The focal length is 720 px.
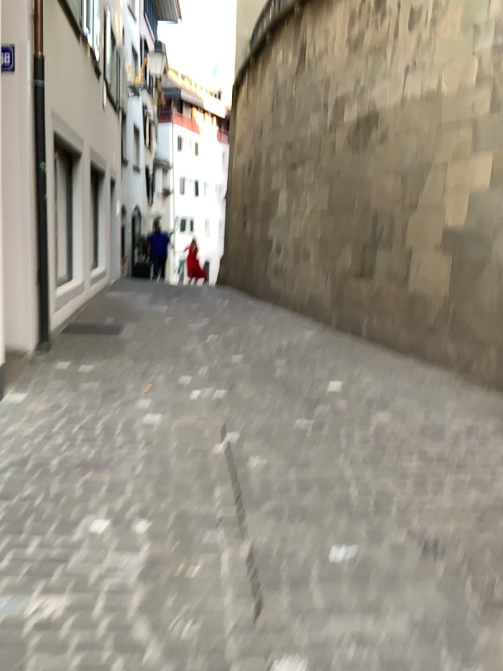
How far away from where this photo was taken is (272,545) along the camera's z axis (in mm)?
2855

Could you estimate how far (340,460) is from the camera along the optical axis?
3875 millimetres

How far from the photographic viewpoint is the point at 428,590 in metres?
2.51

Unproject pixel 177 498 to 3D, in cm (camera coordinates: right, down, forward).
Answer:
(-34, 75, 332)

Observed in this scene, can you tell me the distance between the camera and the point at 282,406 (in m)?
4.88

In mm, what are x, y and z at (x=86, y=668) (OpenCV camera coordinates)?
(-460, 924, 1984)

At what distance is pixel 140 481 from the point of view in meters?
3.49

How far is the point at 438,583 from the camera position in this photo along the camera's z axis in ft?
8.41

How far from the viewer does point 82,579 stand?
247cm

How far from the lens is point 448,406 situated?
188 inches

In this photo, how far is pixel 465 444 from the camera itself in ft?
13.5

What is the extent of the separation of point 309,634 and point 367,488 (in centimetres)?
133

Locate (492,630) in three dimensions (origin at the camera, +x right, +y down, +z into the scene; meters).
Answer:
(0.77, 0.94, 2.25)
